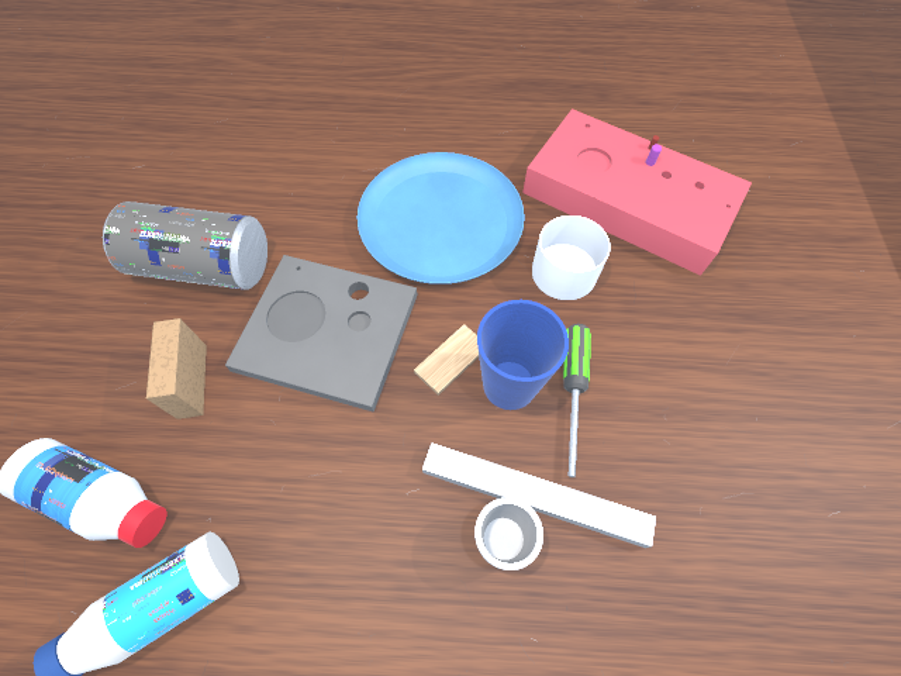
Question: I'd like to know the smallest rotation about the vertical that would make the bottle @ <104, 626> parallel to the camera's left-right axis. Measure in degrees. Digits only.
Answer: 33

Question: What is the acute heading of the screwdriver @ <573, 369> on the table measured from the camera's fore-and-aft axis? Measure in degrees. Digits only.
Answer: 8

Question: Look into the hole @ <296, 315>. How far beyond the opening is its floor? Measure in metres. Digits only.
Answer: 0.003

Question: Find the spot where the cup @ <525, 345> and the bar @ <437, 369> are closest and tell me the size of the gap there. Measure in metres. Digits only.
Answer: 0.013

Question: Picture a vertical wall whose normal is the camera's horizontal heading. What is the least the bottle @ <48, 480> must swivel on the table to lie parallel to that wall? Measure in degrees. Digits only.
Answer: 23

